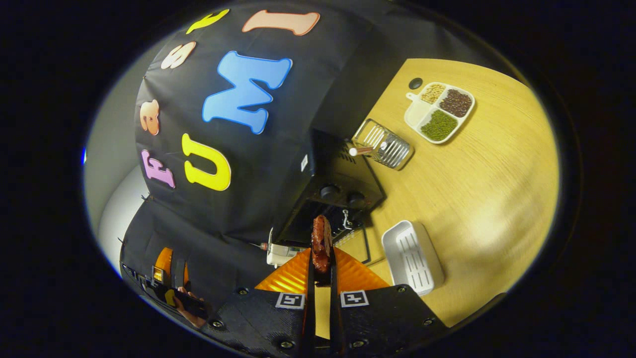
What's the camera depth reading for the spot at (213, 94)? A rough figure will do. 0.40 m
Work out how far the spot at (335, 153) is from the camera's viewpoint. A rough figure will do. 0.36 m
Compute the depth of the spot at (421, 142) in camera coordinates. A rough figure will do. 0.28 m
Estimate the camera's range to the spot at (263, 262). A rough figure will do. 0.87 m
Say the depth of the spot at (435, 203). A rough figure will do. 0.22 m
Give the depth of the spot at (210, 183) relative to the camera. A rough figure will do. 0.67 m
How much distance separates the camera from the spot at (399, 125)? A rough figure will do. 0.35 m
